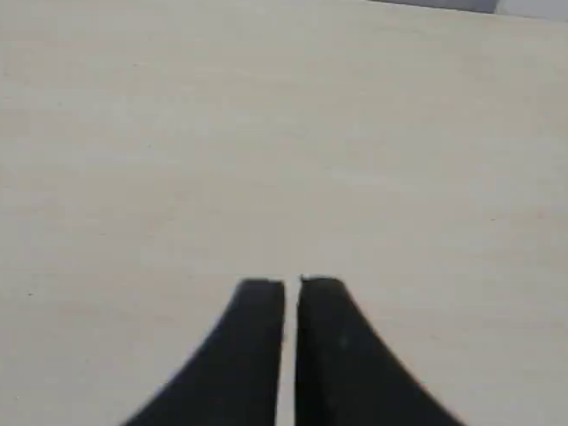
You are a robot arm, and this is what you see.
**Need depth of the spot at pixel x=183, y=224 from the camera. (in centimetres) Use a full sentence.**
The estimated depth of the spot at pixel x=183, y=224 from the camera is 40.0 cm.

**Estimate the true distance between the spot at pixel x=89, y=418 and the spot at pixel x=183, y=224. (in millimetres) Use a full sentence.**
The spot at pixel x=89, y=418 and the spot at pixel x=183, y=224 sit about 126 mm from each other.

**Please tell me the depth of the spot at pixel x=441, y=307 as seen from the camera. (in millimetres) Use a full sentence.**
The camera is separated from the spot at pixel x=441, y=307 by 381 mm.

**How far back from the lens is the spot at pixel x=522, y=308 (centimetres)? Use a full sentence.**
The z-distance from the camera to the spot at pixel x=522, y=308 is 39.1 cm.

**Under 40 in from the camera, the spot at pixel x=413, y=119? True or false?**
True.

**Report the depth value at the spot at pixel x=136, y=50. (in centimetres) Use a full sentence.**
From the lens, the spot at pixel x=136, y=50 is about 54.4 cm away.

